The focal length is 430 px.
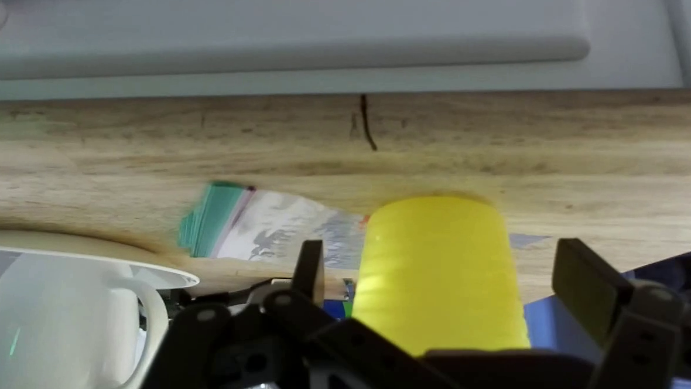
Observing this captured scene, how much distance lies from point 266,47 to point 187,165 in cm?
5.3

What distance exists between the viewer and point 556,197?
16.4 centimetres

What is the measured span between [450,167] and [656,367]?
0.081 m

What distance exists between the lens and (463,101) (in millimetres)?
128

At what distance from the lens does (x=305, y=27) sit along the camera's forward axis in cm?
16.1

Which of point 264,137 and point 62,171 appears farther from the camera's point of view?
point 62,171

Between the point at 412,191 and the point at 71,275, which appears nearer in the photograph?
the point at 412,191

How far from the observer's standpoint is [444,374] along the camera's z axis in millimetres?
84

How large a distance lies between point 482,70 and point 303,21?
68 millimetres

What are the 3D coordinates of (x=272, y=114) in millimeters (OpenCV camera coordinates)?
(-22, -25, 134)

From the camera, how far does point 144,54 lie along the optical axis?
0.167 metres

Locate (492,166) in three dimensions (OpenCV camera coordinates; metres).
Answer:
(0.049, -0.009, 0.141)

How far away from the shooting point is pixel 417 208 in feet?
0.542

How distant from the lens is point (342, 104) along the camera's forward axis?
5.17 inches

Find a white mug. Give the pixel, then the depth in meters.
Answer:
(58, 333), 0.247 meters

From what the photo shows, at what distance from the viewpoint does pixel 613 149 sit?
128mm

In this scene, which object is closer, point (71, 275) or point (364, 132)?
point (364, 132)

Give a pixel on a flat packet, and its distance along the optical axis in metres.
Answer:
[275,228], 0.223 metres

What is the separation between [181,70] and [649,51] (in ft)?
0.550
